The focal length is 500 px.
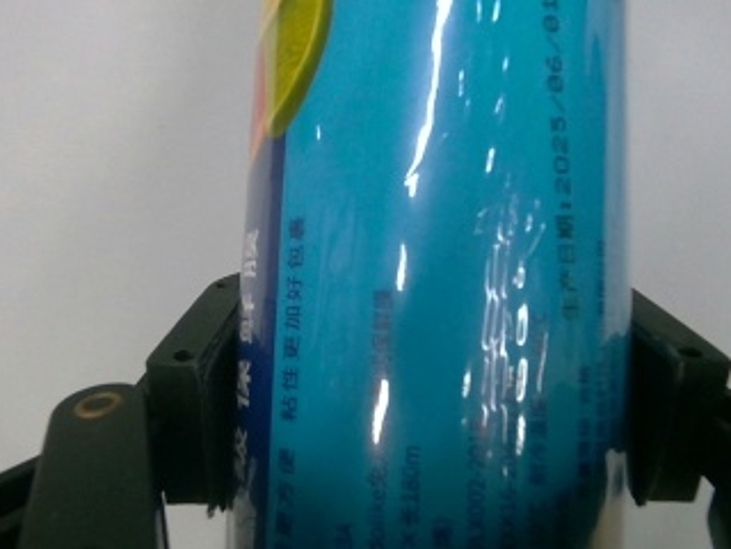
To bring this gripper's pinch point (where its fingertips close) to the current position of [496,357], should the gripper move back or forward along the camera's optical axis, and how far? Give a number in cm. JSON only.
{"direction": "back", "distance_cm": 5.3}

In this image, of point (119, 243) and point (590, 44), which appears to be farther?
point (119, 243)

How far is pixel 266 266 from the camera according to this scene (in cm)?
6.8

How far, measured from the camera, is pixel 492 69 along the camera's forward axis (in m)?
0.06

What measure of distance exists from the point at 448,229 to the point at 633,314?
40 millimetres

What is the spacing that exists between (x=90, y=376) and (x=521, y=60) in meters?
0.15

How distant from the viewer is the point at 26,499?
0.206 feet

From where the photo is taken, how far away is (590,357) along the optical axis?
0.06 m

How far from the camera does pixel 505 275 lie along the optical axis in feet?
0.20

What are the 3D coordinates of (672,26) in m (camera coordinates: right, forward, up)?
(0.087, 0.139, 0.070)

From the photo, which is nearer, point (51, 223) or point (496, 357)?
point (496, 357)

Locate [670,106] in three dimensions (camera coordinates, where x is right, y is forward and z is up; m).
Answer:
(0.085, 0.137, 0.047)

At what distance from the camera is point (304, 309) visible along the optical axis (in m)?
0.06

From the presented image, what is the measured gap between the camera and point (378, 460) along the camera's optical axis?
0.06 metres

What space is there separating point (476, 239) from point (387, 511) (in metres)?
0.04

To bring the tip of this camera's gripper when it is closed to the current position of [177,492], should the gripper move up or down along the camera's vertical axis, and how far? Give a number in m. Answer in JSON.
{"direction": "down", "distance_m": 0.026}

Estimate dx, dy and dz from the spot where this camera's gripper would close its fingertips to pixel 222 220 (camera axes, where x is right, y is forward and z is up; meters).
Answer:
(-0.052, 0.035, 0.024)

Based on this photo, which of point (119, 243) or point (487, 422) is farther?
point (119, 243)

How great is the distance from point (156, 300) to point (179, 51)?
0.259 ft

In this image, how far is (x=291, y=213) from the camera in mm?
66

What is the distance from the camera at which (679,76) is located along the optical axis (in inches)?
5.42

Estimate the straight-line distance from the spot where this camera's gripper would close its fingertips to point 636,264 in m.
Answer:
0.07

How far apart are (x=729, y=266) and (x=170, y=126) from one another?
16.5 cm

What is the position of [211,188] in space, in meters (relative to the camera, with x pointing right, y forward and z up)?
(-0.047, 0.150, 0.026)

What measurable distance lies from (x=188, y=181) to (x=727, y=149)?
0.15 m
